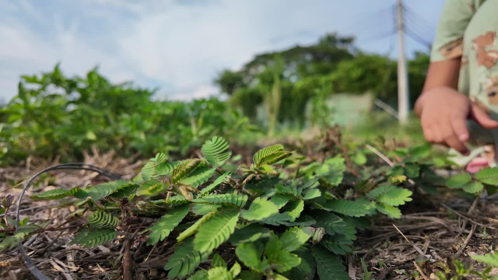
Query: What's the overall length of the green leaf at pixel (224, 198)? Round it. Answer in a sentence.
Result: The longest side of the green leaf at pixel (224, 198) is approximately 4 centimeters.
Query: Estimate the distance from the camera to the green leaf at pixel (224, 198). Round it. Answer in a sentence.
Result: Looking through the camera, the green leaf at pixel (224, 198) is about 22 centimeters away.
